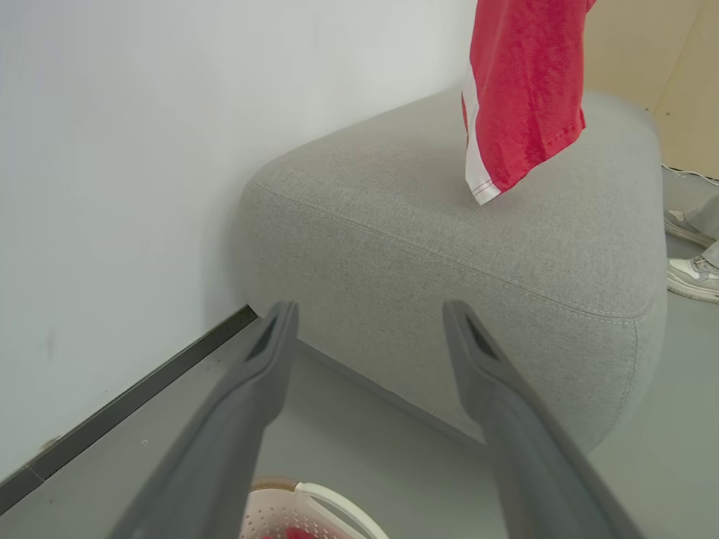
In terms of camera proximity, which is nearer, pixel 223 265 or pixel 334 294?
pixel 334 294

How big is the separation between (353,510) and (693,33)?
6.591 feet

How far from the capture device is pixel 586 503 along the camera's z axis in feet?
0.167

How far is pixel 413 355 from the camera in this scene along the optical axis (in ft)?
1.411

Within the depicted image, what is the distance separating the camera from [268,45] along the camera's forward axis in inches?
20.38

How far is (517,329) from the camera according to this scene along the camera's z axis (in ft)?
1.142

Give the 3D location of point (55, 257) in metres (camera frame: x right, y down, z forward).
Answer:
(-0.339, -0.013, 0.419)

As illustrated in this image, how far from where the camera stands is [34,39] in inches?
12.71

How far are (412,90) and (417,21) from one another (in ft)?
0.488

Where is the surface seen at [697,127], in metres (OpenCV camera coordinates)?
(1.440, -0.605, 1.427)

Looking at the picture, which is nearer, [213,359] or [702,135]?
[213,359]

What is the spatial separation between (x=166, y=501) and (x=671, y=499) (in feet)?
2.356

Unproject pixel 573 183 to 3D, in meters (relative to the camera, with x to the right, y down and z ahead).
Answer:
(0.272, -0.109, 0.448)

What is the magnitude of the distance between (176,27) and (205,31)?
0.038m

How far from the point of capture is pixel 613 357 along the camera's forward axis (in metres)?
0.322

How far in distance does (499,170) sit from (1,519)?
29.15 inches

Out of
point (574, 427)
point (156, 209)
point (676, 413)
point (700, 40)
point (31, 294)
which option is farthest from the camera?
point (700, 40)

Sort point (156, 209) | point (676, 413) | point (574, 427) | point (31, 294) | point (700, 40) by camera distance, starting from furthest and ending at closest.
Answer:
1. point (700, 40)
2. point (676, 413)
3. point (156, 209)
4. point (31, 294)
5. point (574, 427)

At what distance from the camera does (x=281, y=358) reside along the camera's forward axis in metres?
0.088

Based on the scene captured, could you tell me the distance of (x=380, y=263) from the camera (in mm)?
411

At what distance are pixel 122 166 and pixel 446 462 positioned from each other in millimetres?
583

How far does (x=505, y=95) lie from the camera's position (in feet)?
1.082
